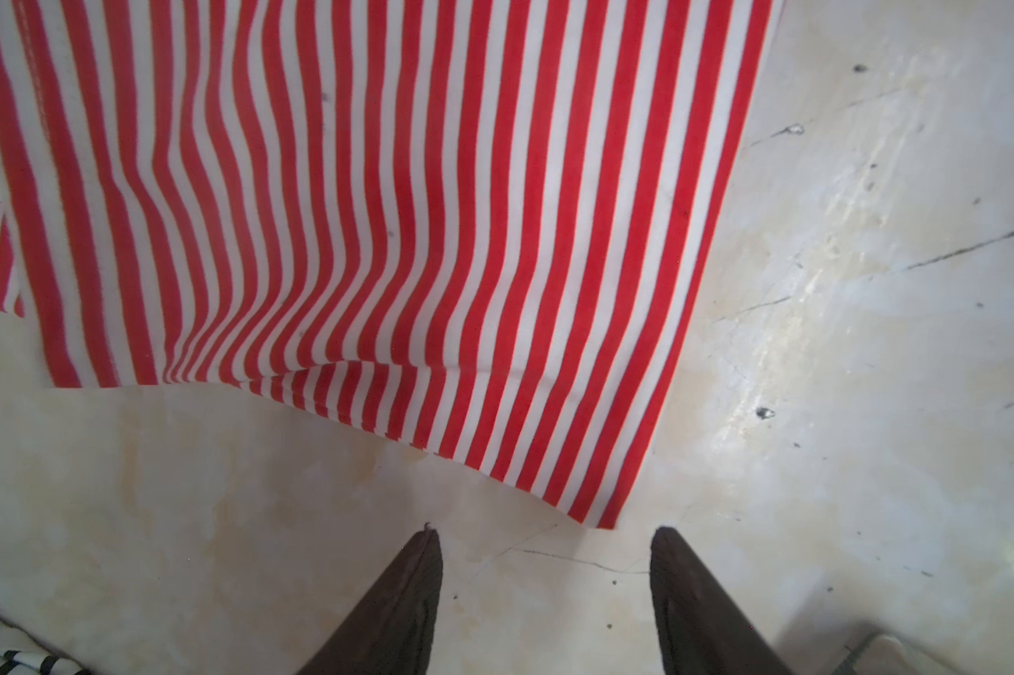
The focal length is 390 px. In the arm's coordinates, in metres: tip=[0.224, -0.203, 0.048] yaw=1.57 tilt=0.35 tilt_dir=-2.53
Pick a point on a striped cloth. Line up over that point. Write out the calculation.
Striped cloth: at (377, 212)
Where the gripper would land: (558, 475)
Gap right in the image ≈ -0.057 m
Gap up in the image ≈ 0.082 m
Image right, in the arm's axes = (cos(yaw), sin(yaw)) = (cos(1.57), sin(1.57)) = (0.001, 1.000)
Image up, in the arm's axes = (-sin(yaw), cos(yaw)) = (-1.000, 0.001)
Move = gap right × image right + gap up × image up = -0.057 × (0.001, 1.000) + 0.082 × (-1.000, 0.001) = (-0.082, -0.057) m
New position = tip + move = (0.224, -0.203) + (-0.082, -0.057) = (0.142, -0.260) m
Distance to move = √((-0.082)² + (-0.057)²) = 0.100 m
Already lined up (within 0.02 m)? 0.100 ≥ 0.02, so no
